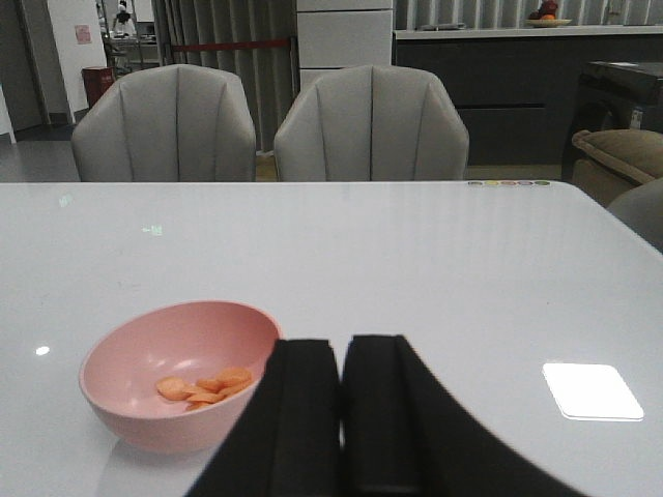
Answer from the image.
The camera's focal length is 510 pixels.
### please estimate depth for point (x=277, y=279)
Estimated at 57.1cm.

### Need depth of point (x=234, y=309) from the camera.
About 40.6cm from the camera.

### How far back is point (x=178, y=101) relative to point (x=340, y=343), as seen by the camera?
That's about 88.5cm.

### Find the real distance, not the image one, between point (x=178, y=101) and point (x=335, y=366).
Around 135.0cm.

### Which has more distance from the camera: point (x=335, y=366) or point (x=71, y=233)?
That's point (x=71, y=233).

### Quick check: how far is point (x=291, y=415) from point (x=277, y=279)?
approx 48.9cm

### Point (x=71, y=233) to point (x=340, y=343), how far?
Best guess: 46.3cm.

